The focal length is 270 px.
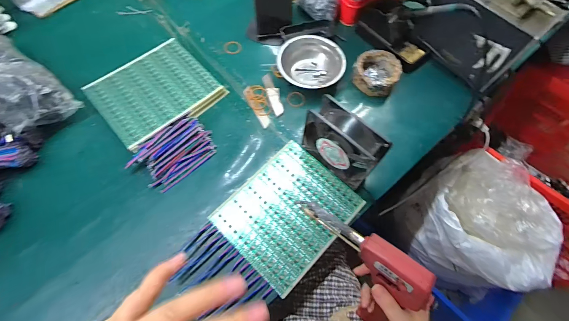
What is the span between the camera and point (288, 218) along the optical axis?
0.432 m

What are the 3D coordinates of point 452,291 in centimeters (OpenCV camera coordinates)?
(62.8, 48.7, 101.9)

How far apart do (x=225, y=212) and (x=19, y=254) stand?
0.297 meters

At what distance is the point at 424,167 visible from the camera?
37.35 inches

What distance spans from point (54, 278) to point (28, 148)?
0.699 ft

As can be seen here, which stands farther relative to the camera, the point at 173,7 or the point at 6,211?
the point at 173,7

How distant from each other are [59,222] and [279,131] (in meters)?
0.373

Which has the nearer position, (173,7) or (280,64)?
(280,64)

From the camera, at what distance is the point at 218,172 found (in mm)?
465

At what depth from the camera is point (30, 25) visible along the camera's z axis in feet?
1.931

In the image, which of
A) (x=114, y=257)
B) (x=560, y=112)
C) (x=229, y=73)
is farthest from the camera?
(x=560, y=112)

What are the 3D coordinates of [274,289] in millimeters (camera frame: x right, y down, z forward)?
(-15, 182, 387)

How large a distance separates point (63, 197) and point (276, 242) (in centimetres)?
34.8

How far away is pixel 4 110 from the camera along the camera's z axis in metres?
0.418

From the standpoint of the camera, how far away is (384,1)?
0.557m

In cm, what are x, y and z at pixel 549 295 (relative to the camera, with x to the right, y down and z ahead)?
(108.4, 55.1, 111.6)

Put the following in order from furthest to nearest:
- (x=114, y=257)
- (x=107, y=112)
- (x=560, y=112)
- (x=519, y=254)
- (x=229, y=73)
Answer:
(x=560, y=112), (x=519, y=254), (x=229, y=73), (x=107, y=112), (x=114, y=257)

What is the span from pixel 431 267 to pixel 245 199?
0.752 metres

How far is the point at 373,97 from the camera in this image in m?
0.544

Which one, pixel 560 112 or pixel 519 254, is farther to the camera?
pixel 560 112

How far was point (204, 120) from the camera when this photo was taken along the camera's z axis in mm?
501

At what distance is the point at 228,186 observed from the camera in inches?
17.88

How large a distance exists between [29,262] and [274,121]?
0.424 meters
